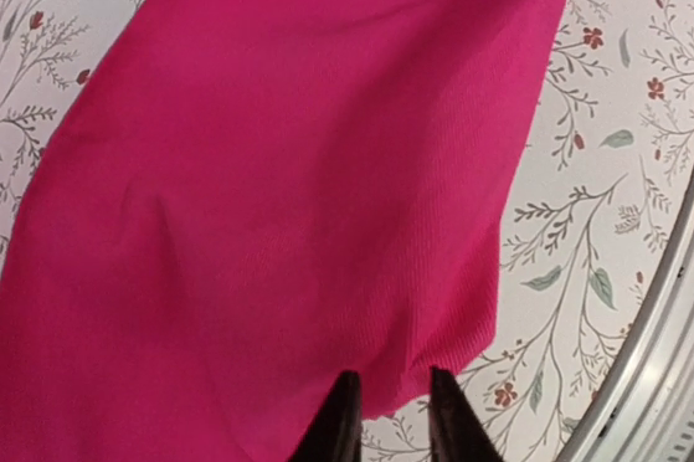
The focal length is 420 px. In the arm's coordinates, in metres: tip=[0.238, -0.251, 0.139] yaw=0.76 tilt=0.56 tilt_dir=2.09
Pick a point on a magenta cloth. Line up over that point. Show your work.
Magenta cloth: pixel (263, 204)
Where the gripper would land: (365, 304)
Offset right in the picture ≈ -0.051 m
Offset up in the picture ≈ 0.047 m
Picture right, in the arm's axes = (cos(yaw), sin(yaw)) = (cos(0.76), sin(0.76)) = (0.725, 0.689)
Picture up, in the arm's axes = (-sin(yaw), cos(yaw)) = (-0.689, 0.725)
Move = offset right × picture right + offset up × picture up = -0.051 × (0.725, 0.689) + 0.047 × (-0.689, 0.725) = (-0.069, -0.001) m
Goal = tip + move = (0.238, -0.251) + (-0.069, -0.001) = (0.169, -0.252) m
Distance to move = √((-0.069)² + (-0.001)²) = 0.069 m
Lined up before the move (within 0.02 m)? 0.069 ≥ 0.02, so no
